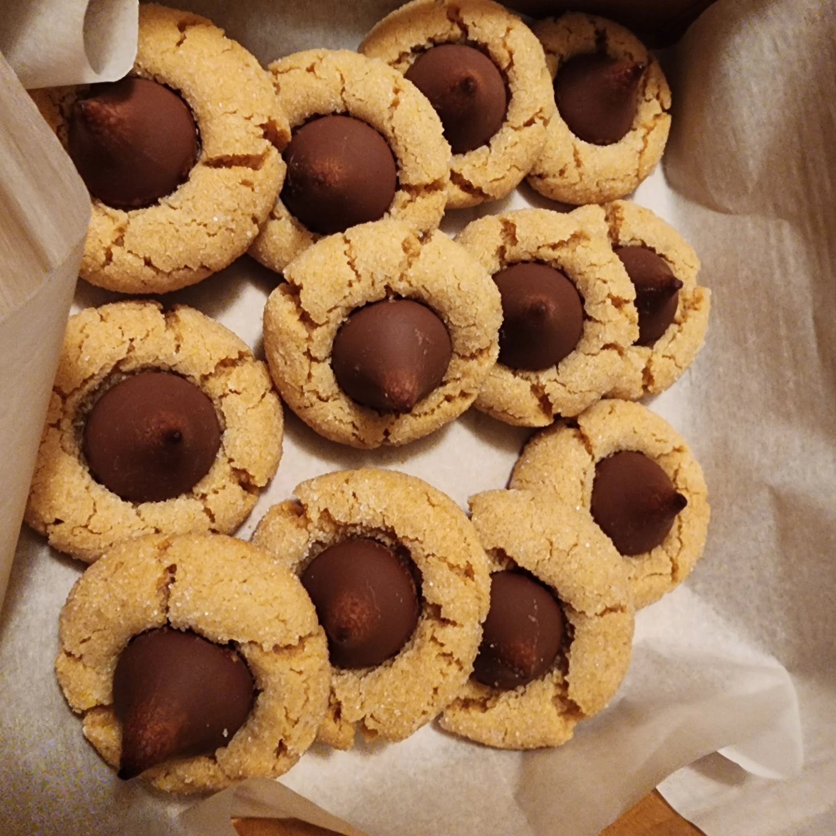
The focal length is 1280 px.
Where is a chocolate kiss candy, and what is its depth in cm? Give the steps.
Location: (178, 697)
Endpoints: (119, 763), (235, 652)
Size in pixels = √((235 - 119)² + (763 - 652)²) = 161 px
True size ≈ 2.7 cm
Depth = focal length · true size / size in pixels = 1280 · 2.7 / 161 = 21.5 cm
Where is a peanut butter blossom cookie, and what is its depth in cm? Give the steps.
Location: (384, 594)
Endpoints: (353, 471), (416, 727)
Size in pixels = √((416 - 353)² + (727 - 471)²) = 264 px
True size ≈ 4.9 cm
Depth = focal length · true size / size in pixels = 1280 · 4.9 / 264 = 23.8 cm
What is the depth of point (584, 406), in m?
0.267
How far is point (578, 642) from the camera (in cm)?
25.2
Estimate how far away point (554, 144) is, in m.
0.278
